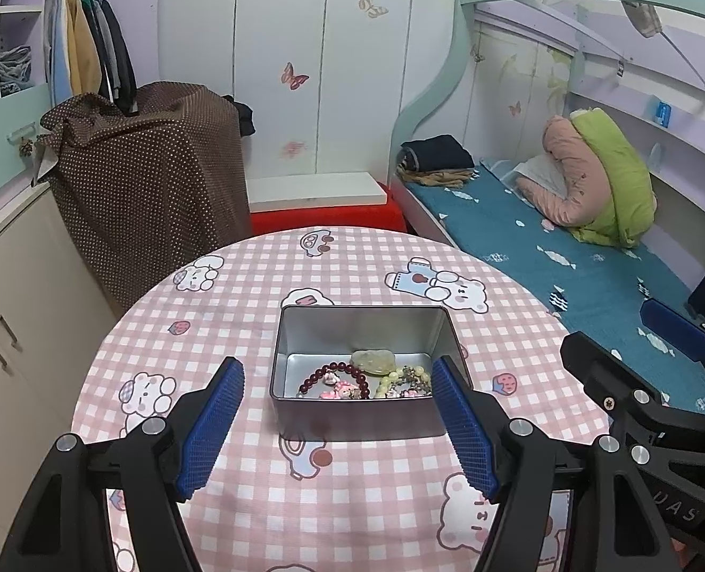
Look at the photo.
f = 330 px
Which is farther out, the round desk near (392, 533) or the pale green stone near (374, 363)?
pale green stone
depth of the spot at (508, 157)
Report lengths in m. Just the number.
1.717
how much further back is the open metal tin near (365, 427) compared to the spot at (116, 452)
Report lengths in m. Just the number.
0.169
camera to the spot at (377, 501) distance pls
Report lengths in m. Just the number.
0.212
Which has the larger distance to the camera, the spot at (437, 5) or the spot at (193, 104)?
spot at (437, 5)
